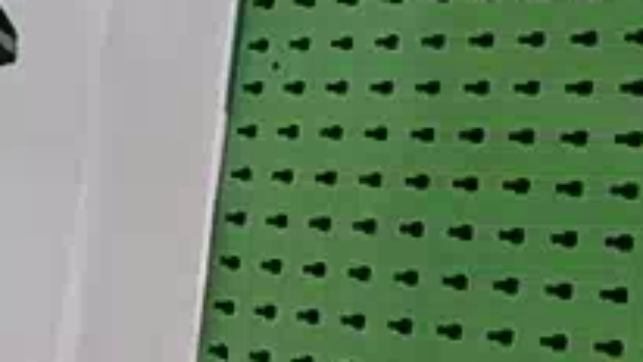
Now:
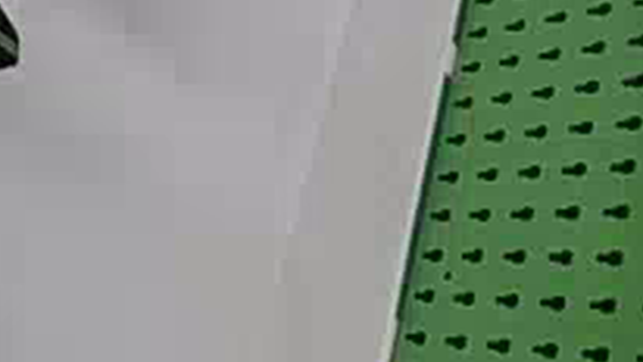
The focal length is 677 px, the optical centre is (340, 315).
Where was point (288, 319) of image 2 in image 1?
[120, 99]
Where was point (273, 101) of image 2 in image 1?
out of view
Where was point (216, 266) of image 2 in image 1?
[38, 27]
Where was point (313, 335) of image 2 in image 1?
[147, 120]
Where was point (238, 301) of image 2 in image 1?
[66, 71]
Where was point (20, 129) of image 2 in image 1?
out of view
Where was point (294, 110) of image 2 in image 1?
out of view
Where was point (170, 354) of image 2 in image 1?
out of view
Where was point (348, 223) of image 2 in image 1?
out of view
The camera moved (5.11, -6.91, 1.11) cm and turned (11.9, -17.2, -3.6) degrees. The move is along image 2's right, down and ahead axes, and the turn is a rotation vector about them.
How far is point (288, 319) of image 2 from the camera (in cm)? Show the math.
In image 1: (120, 99)
Lens distortion: small
With the camera's turn undone = (120, 99) rotated by (-11.9, 17.2, 3.6) degrees = (344, 247)
Shift in y = 247 - 319 = -72 px
Pixels from centre = 247 - 315 = -68 px
Depth = (focal length * move down - pixels from centre * move ahead) / shift = (677 * (-6.91) - (-68) * 1.11) / (-72) = (-4678.07 - (-75.48)) / (-72) = -4602.59 / (-72) = 63.9 cm
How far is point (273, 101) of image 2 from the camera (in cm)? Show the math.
In image 1: out of view, so can't triangulate
Depth ≈ 59.6 cm
